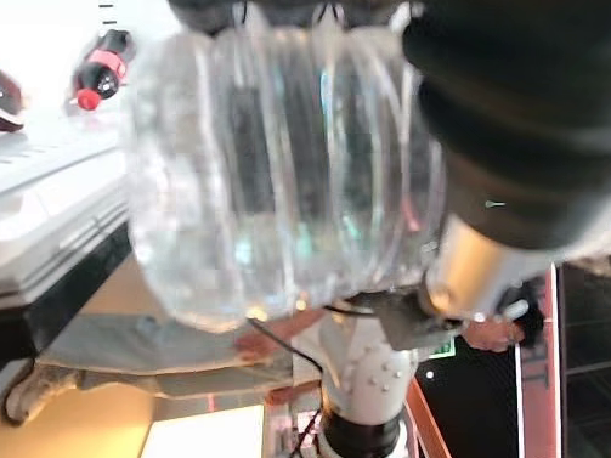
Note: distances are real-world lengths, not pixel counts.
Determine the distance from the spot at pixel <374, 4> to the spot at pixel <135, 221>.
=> 7.8 cm
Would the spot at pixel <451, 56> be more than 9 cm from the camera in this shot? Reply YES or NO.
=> NO
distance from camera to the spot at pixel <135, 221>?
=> 10.5 cm
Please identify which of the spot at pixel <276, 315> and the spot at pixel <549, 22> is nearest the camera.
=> The spot at pixel <549, 22>
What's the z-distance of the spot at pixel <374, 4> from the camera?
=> 7.3 cm
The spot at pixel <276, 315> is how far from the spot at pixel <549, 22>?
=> 9.7 cm
